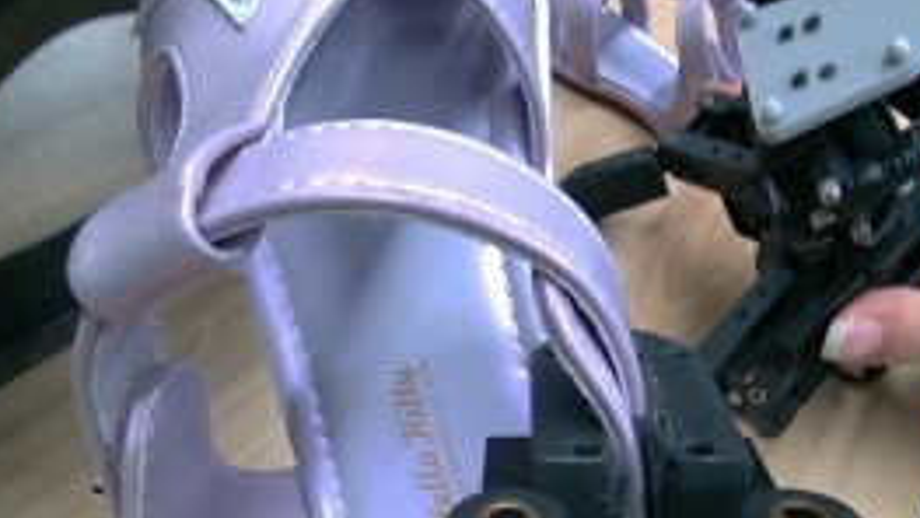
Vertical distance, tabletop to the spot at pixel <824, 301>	0.07 meters
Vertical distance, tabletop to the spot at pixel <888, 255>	0.09 meters
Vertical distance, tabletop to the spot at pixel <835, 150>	0.11 meters
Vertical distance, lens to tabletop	0.22 meters
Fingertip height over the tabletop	0.13 meters
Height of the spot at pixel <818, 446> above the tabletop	0.00 meters
